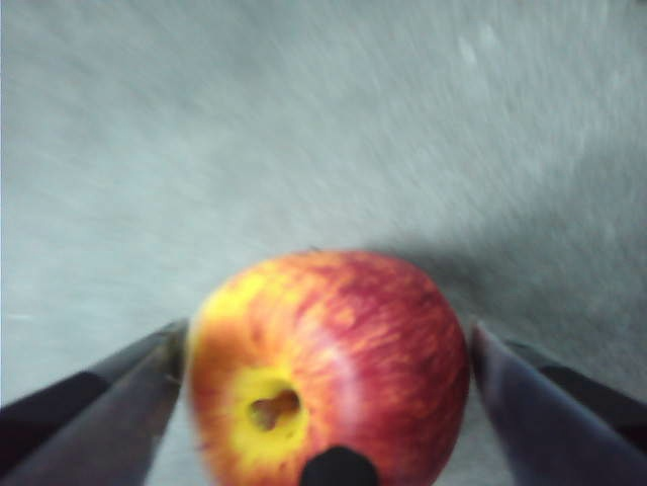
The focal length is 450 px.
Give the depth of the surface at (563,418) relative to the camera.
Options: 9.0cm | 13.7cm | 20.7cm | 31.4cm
9.0cm

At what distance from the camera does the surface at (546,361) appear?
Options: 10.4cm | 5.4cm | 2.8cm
10.4cm

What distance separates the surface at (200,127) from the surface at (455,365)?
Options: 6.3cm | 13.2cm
13.2cm

